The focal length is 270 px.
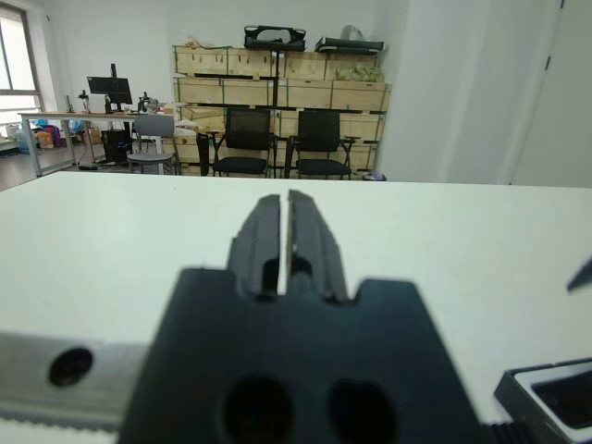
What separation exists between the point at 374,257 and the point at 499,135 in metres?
2.79

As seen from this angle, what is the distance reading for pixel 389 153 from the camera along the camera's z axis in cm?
276.8

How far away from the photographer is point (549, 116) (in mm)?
1977

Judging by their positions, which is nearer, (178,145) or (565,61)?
(565,61)

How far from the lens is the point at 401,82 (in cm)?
254.0

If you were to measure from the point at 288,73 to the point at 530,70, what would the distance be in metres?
2.10

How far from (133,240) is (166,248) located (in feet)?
0.18

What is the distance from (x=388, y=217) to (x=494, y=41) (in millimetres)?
2713

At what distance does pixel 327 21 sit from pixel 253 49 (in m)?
1.05

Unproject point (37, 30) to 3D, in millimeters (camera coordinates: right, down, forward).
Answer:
(-3249, -2574, 3445)

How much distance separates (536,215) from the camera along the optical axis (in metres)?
0.51

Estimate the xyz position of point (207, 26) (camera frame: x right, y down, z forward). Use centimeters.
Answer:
(-88.1, -233.3, 319.9)

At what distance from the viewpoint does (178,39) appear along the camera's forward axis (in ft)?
10.75

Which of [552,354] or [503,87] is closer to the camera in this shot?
[552,354]

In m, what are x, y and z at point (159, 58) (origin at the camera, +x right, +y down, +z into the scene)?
(-1.548, -2.085, 3.423)

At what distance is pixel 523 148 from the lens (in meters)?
2.25

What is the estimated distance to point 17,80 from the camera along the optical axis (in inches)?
146.12

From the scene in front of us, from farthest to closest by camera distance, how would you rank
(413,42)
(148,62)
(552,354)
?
(148,62)
(413,42)
(552,354)

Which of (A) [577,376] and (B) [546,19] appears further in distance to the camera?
(B) [546,19]

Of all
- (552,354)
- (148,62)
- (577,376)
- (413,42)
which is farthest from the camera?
(148,62)

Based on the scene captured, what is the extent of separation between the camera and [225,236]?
381 mm

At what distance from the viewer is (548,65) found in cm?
200.1

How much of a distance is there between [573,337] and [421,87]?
111.45 inches
